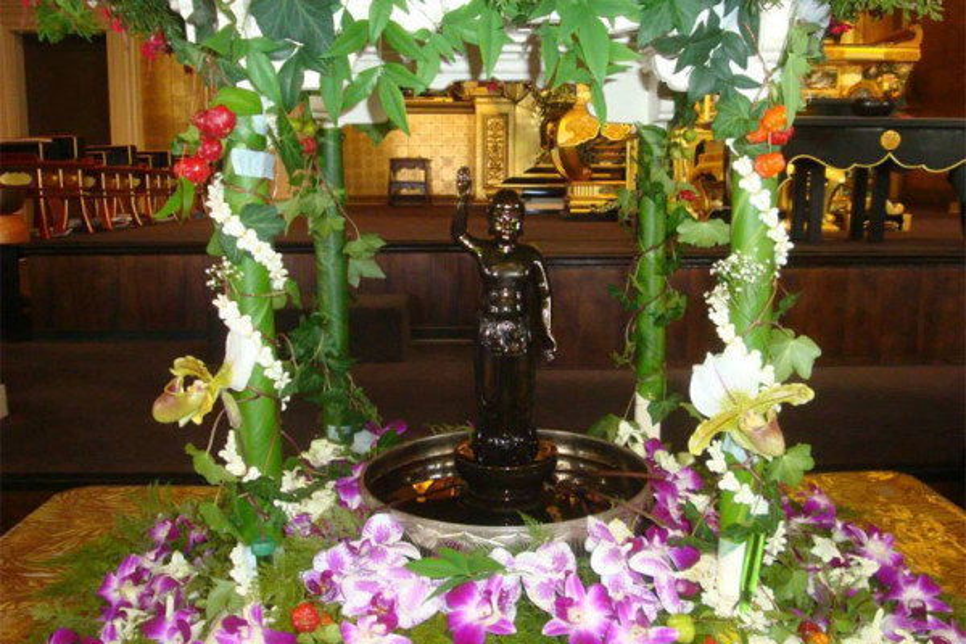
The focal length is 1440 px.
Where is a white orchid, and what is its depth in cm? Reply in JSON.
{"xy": [741, 401], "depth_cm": 117.7}
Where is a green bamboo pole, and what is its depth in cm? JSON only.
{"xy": [757, 340], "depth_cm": 120.3}
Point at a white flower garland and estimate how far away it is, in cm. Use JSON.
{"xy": [738, 261], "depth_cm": 120.3}
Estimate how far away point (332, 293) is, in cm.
164.2
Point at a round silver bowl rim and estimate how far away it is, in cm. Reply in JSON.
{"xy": [498, 533], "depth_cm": 126.7}
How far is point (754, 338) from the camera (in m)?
1.202
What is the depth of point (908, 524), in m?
1.774
